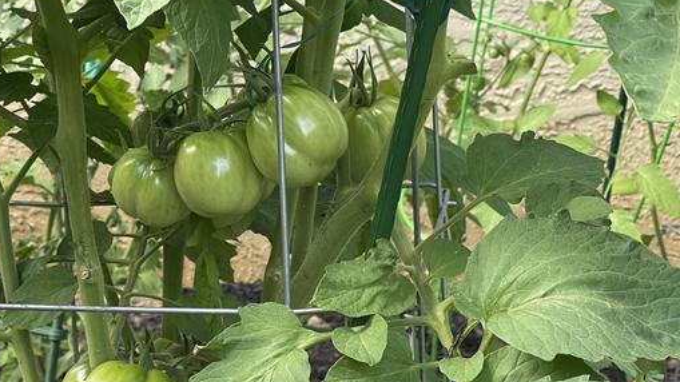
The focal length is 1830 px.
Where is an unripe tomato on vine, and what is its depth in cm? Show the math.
Location: (299, 135)
Edges: (295, 76), (299, 187)
Span in the image = √((299 - 295)² + (187 - 76)²) = 111 px
True span ≈ 7.1 cm
Depth = focal length × true span / span in the image = 1830 × 7.1 / 111 = 117.1 cm
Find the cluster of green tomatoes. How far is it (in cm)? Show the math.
Location: (253, 158)
Edges: (114, 198), (394, 115)
Span in the image = √((394 - 114)² + (198 - 115)²) = 292 px
True span ≈ 18.9 cm
Depth = focal length × true span / span in the image = 1830 × 18.9 / 292 = 118.4 cm
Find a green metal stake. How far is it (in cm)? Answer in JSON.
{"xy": [428, 30], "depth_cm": 112.5}
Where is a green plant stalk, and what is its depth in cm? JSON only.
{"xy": [91, 274], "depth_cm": 125.0}
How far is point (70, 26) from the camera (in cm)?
123.4
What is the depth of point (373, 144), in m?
1.257
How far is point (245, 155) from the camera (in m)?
1.185
